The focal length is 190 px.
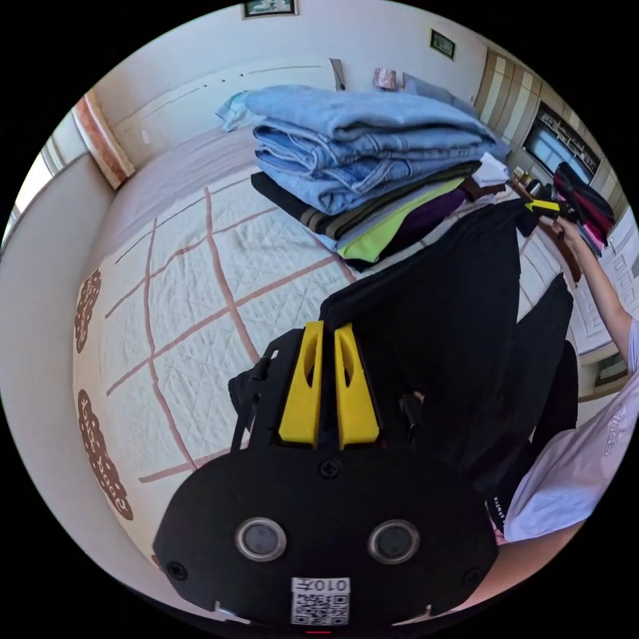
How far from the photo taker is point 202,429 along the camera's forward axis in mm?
215

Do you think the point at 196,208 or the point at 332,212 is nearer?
the point at 332,212

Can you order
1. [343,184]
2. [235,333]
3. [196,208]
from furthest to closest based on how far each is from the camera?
[196,208] > [235,333] > [343,184]

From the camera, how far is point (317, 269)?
1.009ft

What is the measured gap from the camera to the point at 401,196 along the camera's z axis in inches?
9.24

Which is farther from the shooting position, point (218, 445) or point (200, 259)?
point (200, 259)

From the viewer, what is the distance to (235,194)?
391 mm

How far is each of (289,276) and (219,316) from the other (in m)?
0.134

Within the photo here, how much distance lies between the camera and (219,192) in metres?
0.401

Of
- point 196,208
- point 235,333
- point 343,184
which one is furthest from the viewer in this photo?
point 196,208

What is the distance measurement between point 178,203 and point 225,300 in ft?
1.490

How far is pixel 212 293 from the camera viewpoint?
0.954 ft

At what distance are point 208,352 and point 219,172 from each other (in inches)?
25.03

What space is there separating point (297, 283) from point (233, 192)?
0.364m

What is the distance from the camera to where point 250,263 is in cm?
31.1

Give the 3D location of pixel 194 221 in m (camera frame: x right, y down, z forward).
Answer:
(-0.318, -0.263, 0.361)

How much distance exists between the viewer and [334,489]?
4.1 cm

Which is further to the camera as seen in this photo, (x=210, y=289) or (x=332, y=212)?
(x=210, y=289)

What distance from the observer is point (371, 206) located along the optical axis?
0.233m

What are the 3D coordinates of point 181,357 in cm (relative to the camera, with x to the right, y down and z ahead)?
(-22.6, 5.1, 25.2)

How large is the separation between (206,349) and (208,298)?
9.1 cm

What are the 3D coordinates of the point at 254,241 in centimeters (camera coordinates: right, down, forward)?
(-12.8, -16.5, 32.8)

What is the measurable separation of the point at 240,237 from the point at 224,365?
250 mm
